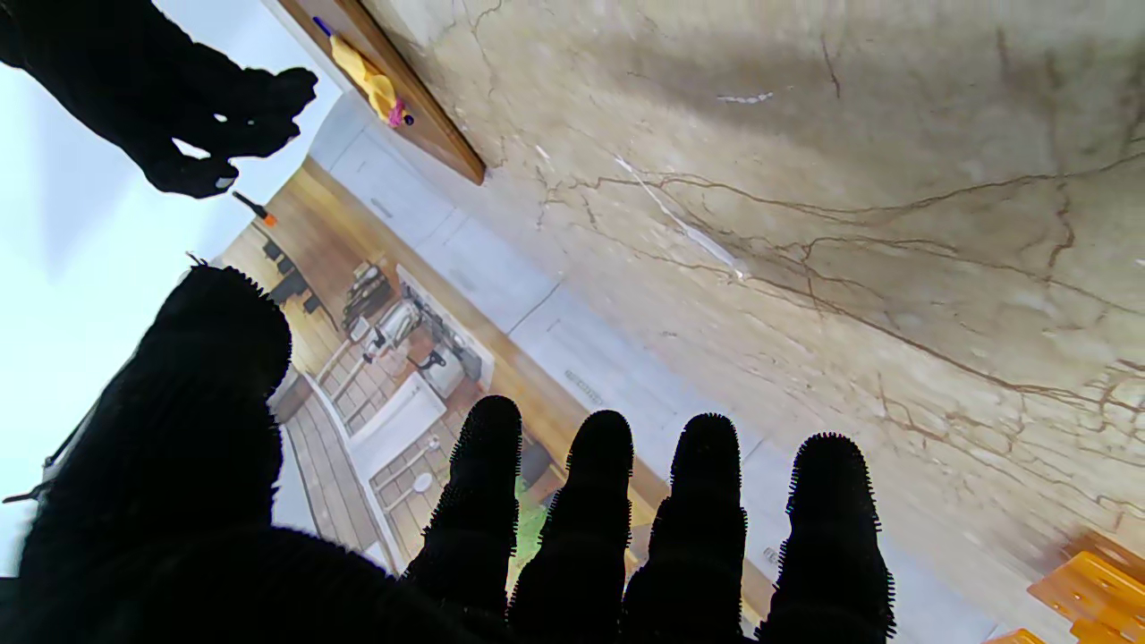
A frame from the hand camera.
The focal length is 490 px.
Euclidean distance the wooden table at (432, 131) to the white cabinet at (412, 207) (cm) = 56.0
